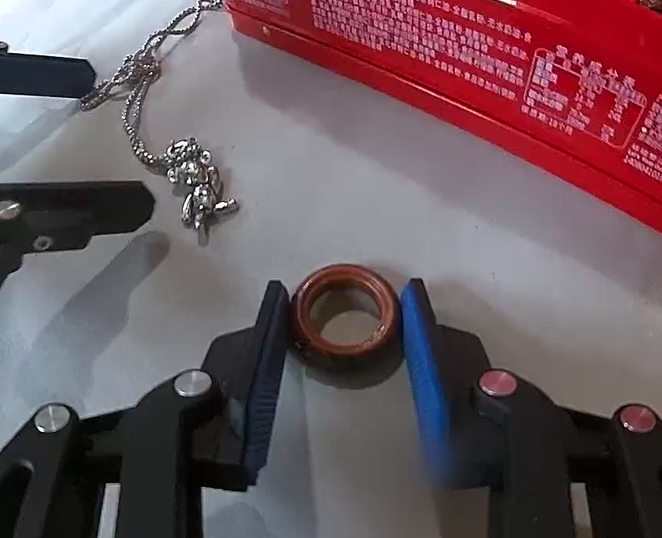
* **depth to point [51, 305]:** 13.2 cm
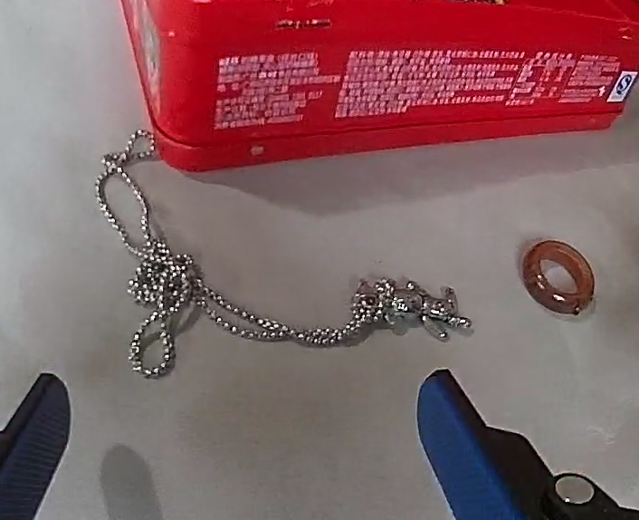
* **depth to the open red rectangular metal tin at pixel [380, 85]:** 18.7 cm
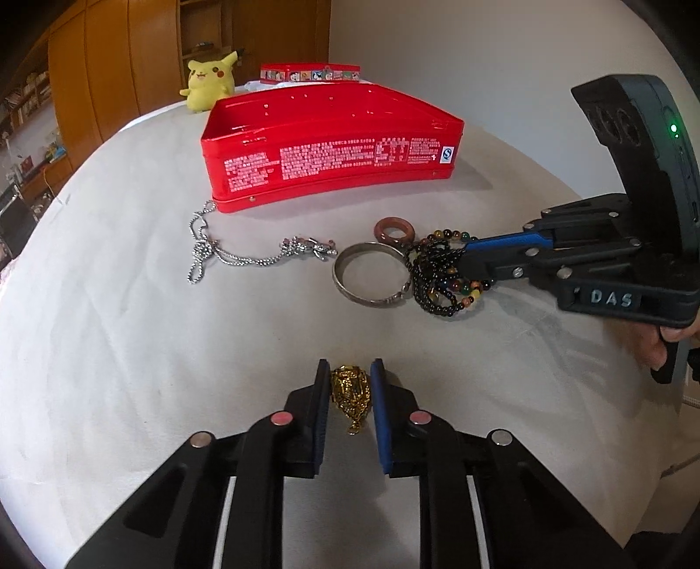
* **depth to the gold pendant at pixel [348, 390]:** 11.3 cm
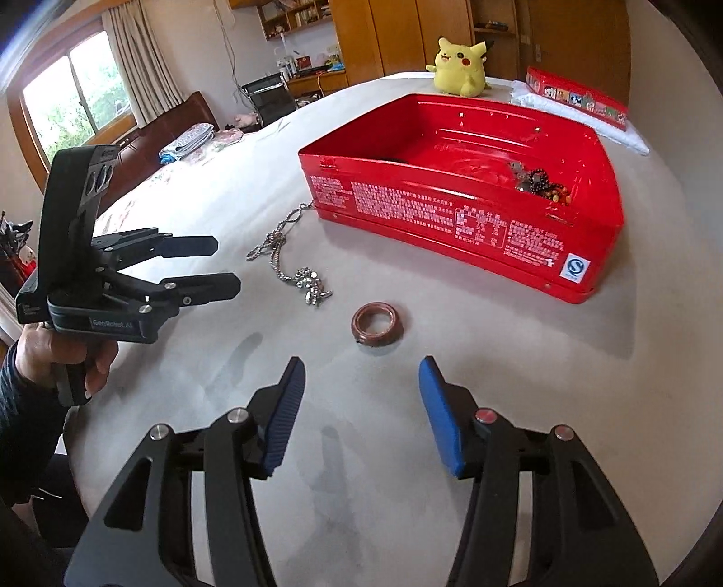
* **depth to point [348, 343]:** 16.3 cm
